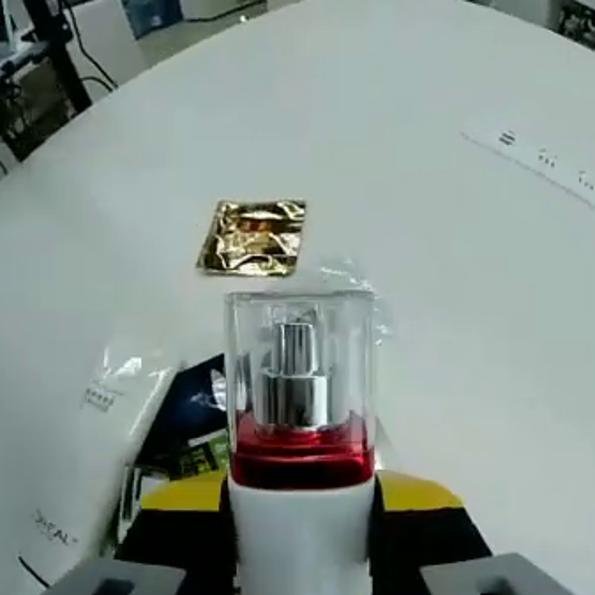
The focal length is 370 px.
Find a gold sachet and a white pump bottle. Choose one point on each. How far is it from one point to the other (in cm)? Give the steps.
Gold sachet: pixel (255, 237), depth ≈ 24.4 cm
White pump bottle: pixel (301, 470), depth ≈ 8.5 cm
Gap across the image ≈ 9.4 cm
Depth gap = 24.4 - 8.5 = 15.9 cm
Total distance = sqrt(gap across the image^2 + depth gap^2) = sqrt(9.4^2 + 15.9^2) = 18.5 cm
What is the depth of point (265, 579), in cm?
8.3
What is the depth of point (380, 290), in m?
0.217
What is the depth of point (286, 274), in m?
0.227
